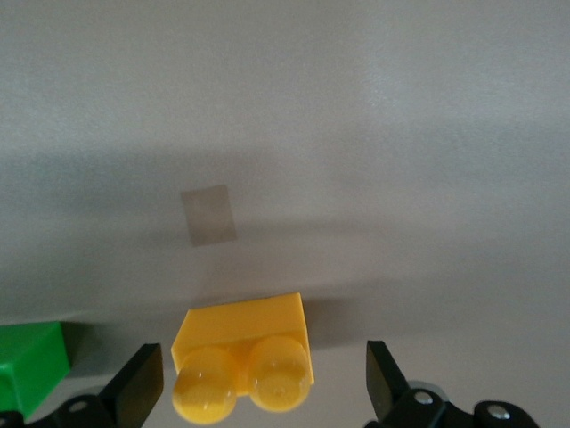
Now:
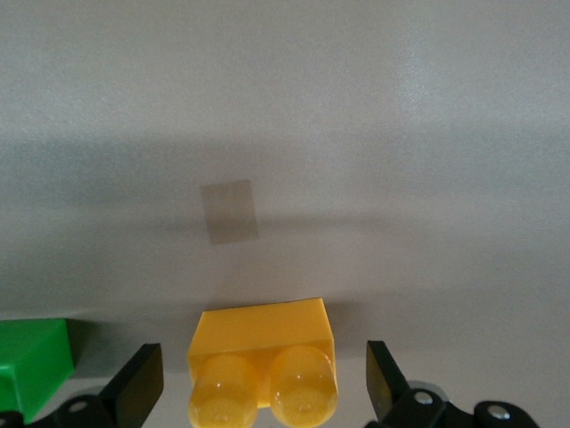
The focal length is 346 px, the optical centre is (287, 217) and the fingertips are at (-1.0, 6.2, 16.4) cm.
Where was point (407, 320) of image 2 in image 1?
[382, 310]
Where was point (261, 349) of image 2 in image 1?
[240, 341]
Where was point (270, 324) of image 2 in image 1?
[250, 318]
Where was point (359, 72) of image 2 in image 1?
[321, 81]
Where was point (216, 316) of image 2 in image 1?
[200, 313]
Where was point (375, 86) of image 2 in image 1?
[337, 93]
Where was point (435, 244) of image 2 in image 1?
[403, 238]
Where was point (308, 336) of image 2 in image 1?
[284, 327]
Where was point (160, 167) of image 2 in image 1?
[142, 176]
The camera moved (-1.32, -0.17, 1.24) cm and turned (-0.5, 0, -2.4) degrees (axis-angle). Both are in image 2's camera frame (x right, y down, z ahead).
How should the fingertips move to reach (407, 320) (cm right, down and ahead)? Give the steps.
In image 1: (382, 310)
Lens distortion: small
Corrected for the turn = (382, 310) rotated by (0.5, 0, 2.4) degrees = (378, 311)
Parallax in x = 378 - 407 = -29 px
Pixels from centre = 378 - 287 = 91 px
Depth = (focal length · move right - pixels from centre · move ahead) / parallax = (346 · (-1.32) - 91 · 1.24) / (-29) = (-456.72 - 112.84) / (-29) = -569.56 / (-29) = 19.6 cm
Right of the camera = (x - centre x) · depth / focal length = (407 - 287) · 19.6 / 346 = 6.8 cm
Down from the camera = (y - centre y) · depth / focal length = (320 - 217) · 19.6 / 346 = 5.8 cm
Offset = (right, down, depth) - fingertips = (6.8, 5.8, 19.6) - (-1.0, 6.2, 16.4) = (7.8, -0.4, 3.2) cm
If I closed now, would that point be between the fingertips? no
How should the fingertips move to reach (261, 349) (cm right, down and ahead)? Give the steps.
In image 1: (240, 341)
Lens distortion: small
Corrected for the turn = (240, 341) rotated by (0.5, 0, 2.4) degrees = (235, 336)
Parallax in x = 235 - 261 = -26 px
Pixels from centre = 235 - 287 = -52 px
Depth = (focal length · move right - pixels from centre · move ahead) / parallax = (346 · (-1.32) - (-52) · 1.24) / (-26) = (-456.72 - (-64.48)) / (-26) = -392.24 / (-26) = 15.1 cm
Right of the camera = (x - centre x) · depth / focal length = (261 - 287) · 15.1 / 346 = -1.1 cm
Down from the camera = (y - centre y) · depth / focal length = (349 - 217) · 15.1 / 346 = 5.8 cm
Offset = (right, down, depth) - fingertips = (-1.1, 5.8, 15.1) - (-1.0, 6.2, 16.4) = (-0.1, -0.4, -1.3) cm
If I closed now, would that point be between the fingertips? yes
